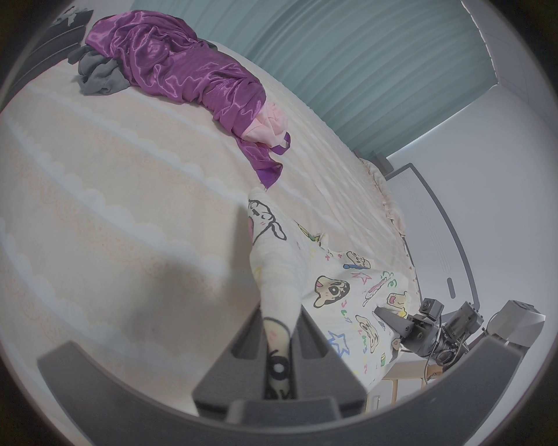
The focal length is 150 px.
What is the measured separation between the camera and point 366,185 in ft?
2.65

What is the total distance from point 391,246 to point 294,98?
3.246ft

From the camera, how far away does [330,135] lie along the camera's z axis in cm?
84.1

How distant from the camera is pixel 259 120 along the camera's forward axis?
20.1 centimetres

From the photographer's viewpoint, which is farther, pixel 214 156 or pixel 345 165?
pixel 345 165

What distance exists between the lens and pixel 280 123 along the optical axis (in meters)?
0.23

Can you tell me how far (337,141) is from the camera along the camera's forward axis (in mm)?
890

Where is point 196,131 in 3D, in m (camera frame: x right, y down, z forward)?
(-0.105, -0.119, 0.163)

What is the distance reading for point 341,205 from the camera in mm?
356

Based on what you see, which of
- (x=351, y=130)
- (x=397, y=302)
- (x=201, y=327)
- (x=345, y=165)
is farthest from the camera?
(x=351, y=130)

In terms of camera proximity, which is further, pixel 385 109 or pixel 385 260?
pixel 385 109

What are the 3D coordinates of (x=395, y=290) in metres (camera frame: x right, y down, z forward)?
(0.183, 0.105, 0.185)

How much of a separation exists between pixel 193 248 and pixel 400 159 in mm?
2065

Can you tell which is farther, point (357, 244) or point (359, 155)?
point (359, 155)

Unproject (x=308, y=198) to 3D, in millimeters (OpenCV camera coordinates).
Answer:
(55, -44, 265)

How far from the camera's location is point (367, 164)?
121.6 cm

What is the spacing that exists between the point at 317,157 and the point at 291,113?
23.4 centimetres

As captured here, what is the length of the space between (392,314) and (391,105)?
1815 millimetres

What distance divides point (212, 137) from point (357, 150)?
1.85 m

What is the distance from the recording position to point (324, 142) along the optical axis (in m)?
0.57

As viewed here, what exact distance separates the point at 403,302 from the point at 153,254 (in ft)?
1.04

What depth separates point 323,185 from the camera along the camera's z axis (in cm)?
33.3

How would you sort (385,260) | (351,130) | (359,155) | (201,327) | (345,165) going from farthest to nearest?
(359,155) → (351,130) → (345,165) → (385,260) → (201,327)
